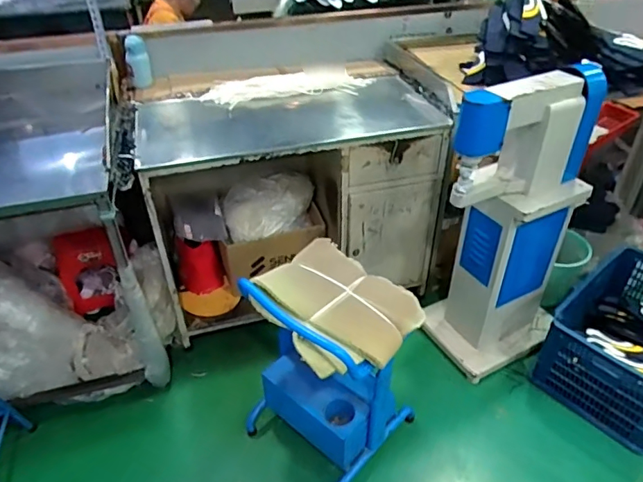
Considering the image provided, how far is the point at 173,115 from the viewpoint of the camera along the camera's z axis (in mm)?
1888

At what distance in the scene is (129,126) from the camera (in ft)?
6.246

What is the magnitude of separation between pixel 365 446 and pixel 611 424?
778 mm

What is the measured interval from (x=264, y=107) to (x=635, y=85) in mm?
1317

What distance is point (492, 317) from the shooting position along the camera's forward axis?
5.371 feet

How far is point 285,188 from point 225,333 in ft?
2.007

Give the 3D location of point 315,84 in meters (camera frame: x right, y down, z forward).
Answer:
(-0.021, -0.596, 1.890)

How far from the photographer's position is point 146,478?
1.516m

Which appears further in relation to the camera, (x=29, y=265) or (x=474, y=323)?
(x=29, y=265)

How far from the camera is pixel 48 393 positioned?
1.627 m

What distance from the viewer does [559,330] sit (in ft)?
4.946

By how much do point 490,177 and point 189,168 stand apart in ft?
2.978

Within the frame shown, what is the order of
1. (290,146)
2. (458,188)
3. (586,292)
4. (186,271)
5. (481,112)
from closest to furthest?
(481,112) → (458,188) → (290,146) → (586,292) → (186,271)

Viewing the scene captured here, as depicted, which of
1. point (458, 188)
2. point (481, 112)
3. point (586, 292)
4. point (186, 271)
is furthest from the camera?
point (186, 271)

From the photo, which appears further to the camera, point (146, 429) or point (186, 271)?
point (186, 271)

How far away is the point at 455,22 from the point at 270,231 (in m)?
1.317

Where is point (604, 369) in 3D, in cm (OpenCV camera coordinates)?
(83.7, 38.0, 144.9)

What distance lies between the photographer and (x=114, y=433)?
5.156ft

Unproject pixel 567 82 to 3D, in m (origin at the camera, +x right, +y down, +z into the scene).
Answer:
(0.649, -0.417, 1.299)

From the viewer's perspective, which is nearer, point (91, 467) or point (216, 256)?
point (91, 467)

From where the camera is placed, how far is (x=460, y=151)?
1.307 meters

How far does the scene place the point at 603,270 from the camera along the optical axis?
1763 mm

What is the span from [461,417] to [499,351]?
26.9cm
